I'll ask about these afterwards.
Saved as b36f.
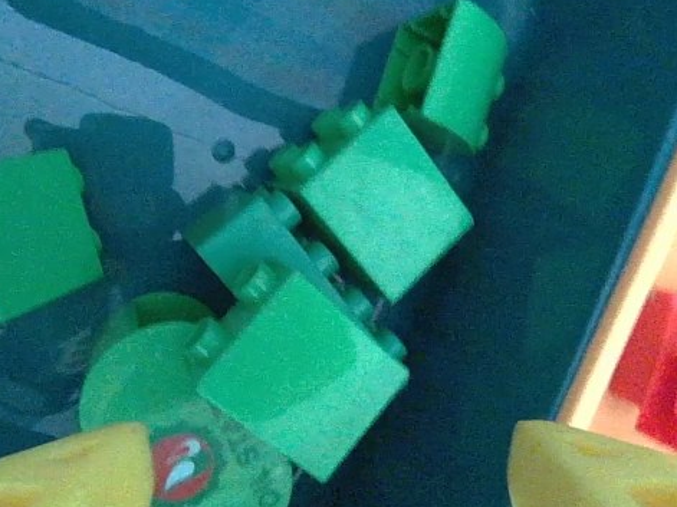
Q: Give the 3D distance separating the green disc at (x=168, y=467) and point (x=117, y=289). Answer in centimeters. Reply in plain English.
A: About 4.9 cm.
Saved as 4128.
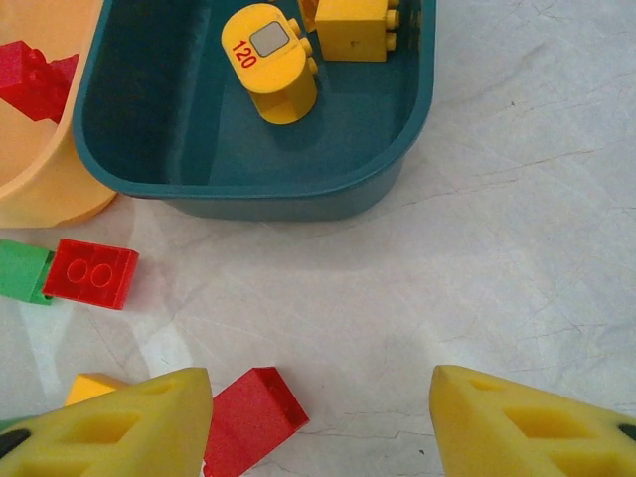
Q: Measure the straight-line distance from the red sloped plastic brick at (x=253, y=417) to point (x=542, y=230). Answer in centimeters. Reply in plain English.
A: That's roughly 16.0 cm.
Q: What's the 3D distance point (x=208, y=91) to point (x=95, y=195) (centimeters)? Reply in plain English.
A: Approximately 9.4 cm.
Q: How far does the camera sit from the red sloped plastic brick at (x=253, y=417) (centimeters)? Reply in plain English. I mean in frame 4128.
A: Roughly 16.0 cm from the viewpoint.
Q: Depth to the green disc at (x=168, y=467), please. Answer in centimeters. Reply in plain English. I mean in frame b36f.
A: 12.8 cm, roughly.
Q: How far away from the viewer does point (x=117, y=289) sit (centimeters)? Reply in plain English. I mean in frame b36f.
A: Roughly 14.9 cm from the viewpoint.
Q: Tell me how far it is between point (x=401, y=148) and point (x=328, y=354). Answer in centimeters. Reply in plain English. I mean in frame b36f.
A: ~5.3 cm
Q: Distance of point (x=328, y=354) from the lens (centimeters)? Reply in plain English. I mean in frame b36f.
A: It's 12.2 cm away.
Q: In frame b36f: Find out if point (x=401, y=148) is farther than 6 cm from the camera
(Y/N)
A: Y
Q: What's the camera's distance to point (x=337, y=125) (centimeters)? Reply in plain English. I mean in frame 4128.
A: Roughly 22.7 cm from the viewpoint.
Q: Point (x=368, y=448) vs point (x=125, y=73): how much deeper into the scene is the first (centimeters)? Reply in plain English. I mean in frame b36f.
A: Roughly 3.0 cm farther from the camera.
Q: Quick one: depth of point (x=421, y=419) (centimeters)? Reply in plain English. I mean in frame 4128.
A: Approximately 17.6 cm.
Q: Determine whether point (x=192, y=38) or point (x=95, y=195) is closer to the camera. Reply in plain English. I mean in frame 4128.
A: Point (x=95, y=195).
